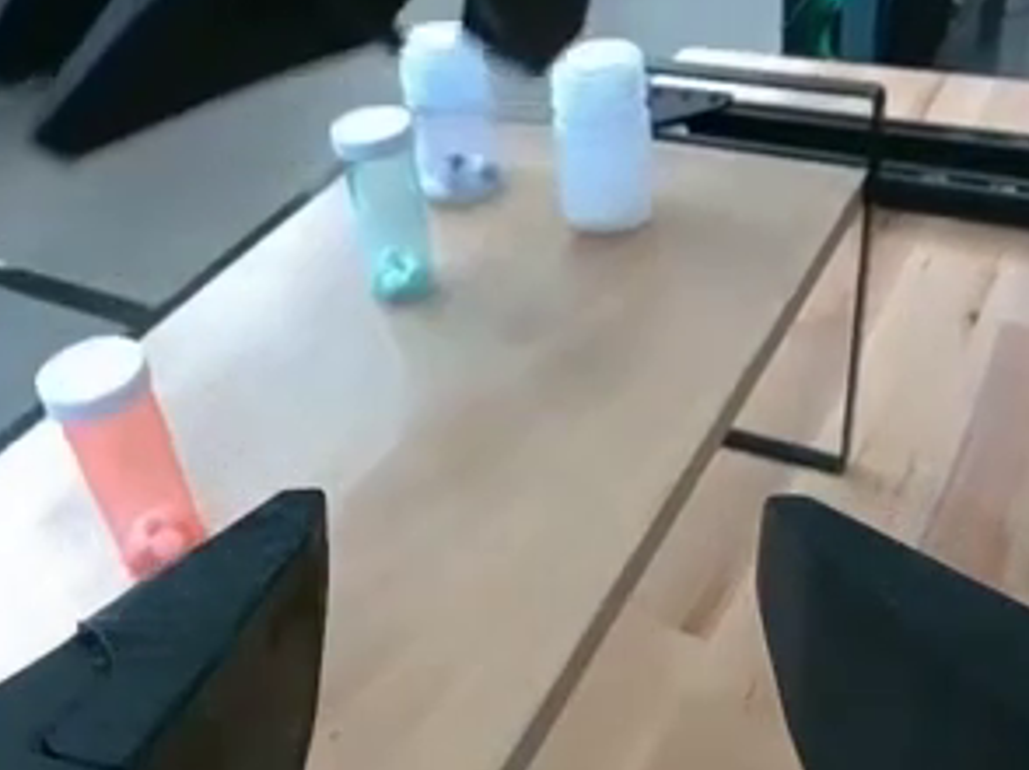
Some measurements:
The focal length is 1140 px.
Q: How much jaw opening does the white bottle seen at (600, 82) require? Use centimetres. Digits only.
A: 3.2
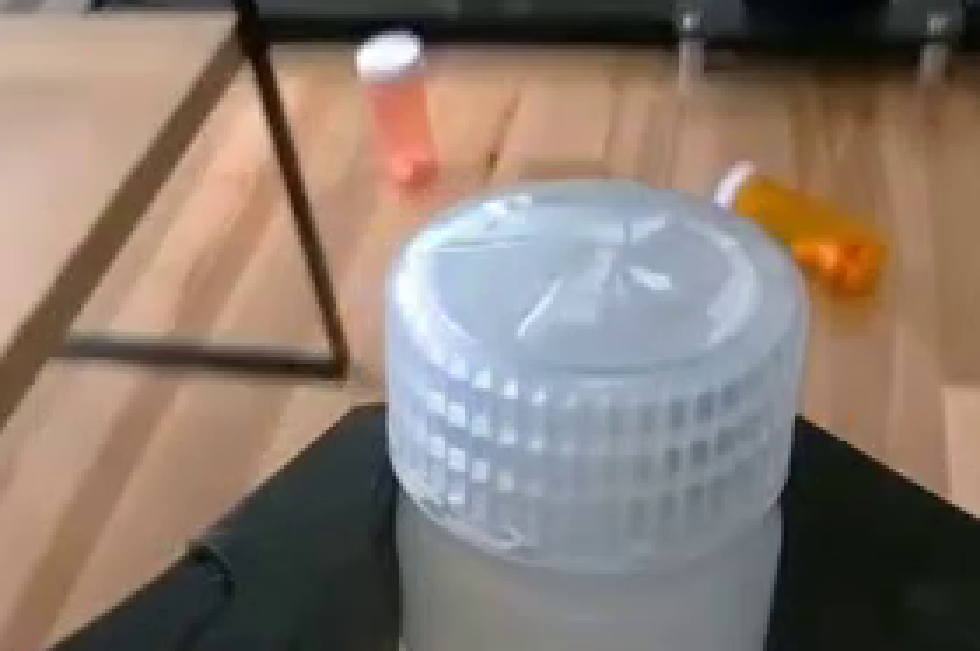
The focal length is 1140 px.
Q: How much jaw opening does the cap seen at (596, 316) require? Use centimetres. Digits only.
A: 3.1
